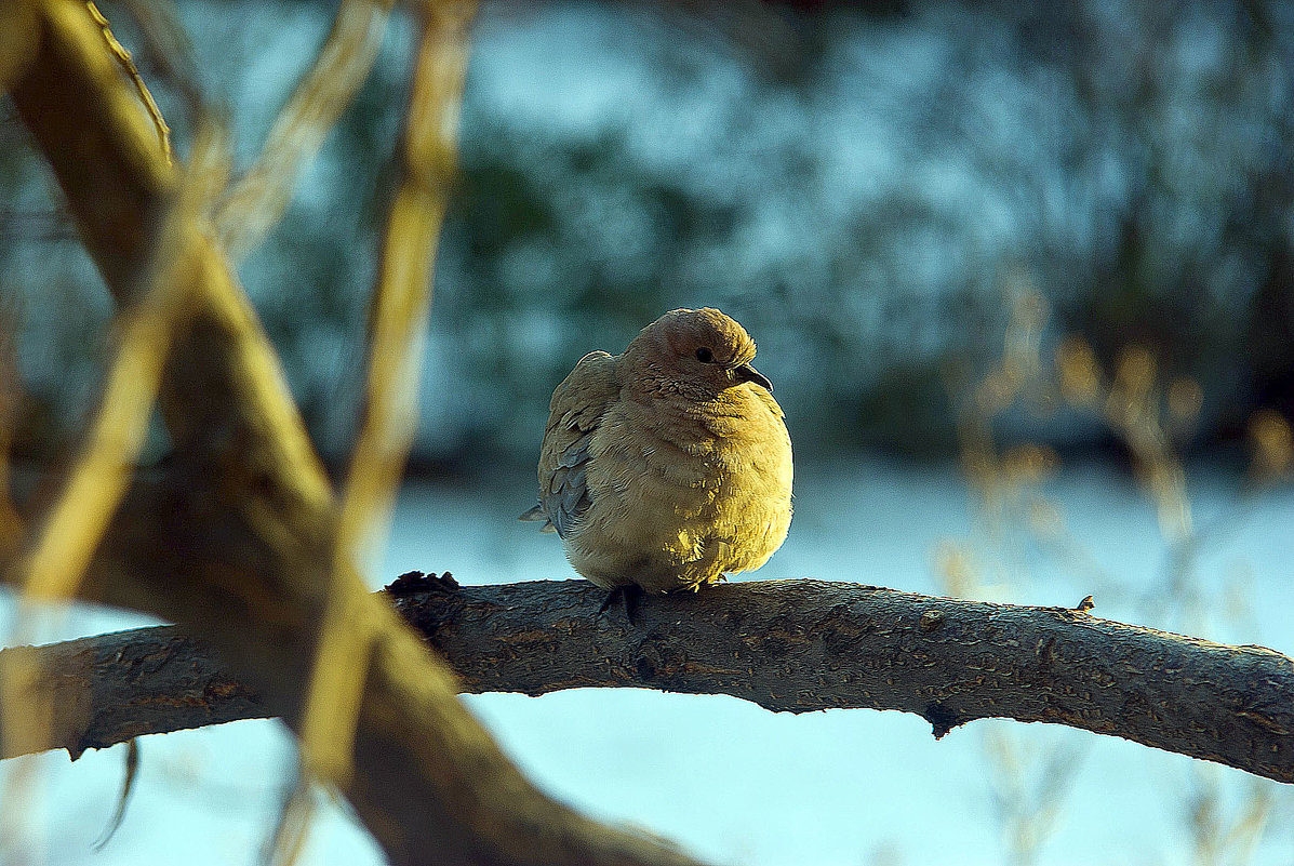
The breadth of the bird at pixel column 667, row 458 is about 11.8 cm.
